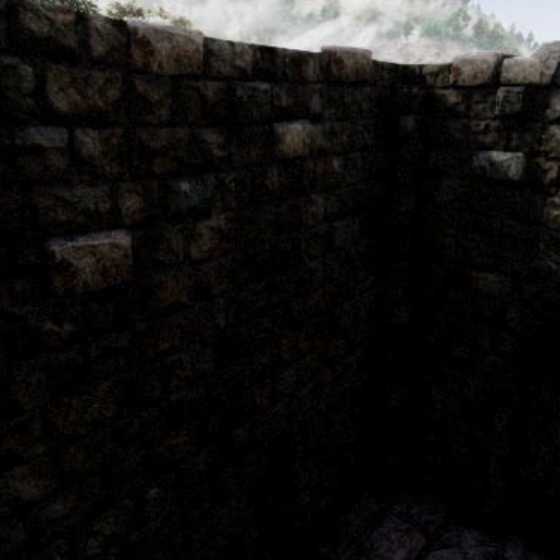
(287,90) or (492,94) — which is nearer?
(287,90)

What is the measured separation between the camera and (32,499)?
165 inches

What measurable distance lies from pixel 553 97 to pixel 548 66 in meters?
0.38

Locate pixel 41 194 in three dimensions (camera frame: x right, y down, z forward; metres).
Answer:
(-1.61, -0.61, 3.42)

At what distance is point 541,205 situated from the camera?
570 centimetres

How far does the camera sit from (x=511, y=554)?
23.8 feet

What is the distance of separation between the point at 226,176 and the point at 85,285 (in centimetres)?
153

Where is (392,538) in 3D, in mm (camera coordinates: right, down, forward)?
(1711, 3756, 7645)

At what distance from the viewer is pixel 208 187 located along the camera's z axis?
14.4 ft

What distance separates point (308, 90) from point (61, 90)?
101 inches

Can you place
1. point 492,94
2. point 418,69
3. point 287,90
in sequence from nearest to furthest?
point 287,90 < point 492,94 < point 418,69

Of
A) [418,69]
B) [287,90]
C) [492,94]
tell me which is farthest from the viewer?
[418,69]

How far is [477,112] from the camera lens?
19.5 ft

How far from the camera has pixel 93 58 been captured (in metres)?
3.32

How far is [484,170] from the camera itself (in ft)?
19.6

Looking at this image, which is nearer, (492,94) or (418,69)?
(492,94)

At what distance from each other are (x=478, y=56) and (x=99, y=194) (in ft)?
16.3

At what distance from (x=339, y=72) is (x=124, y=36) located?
2.60m

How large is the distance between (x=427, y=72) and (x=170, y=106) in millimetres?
4109

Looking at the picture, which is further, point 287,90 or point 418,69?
point 418,69

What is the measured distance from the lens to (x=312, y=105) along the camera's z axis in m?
5.08

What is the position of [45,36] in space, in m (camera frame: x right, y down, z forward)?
(-1.51, -1.58, 3.08)

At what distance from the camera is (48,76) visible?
3177 mm
